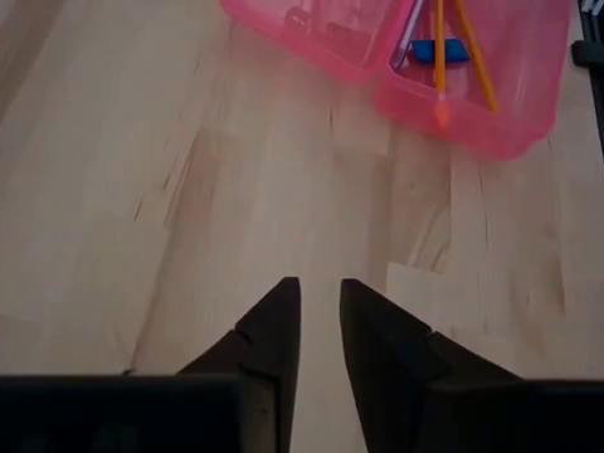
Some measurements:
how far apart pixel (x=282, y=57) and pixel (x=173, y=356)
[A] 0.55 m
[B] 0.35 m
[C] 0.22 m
[C] 0.22 m

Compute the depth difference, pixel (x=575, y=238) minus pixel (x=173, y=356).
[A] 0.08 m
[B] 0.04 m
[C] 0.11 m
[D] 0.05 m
[C] 0.11 m

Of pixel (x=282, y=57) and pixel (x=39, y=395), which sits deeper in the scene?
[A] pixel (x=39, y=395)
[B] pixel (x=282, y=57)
[B] pixel (x=282, y=57)

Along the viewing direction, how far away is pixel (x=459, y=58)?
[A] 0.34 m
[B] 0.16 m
[A] 0.34 m

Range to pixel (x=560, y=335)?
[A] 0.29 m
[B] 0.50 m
[A] 0.29 m

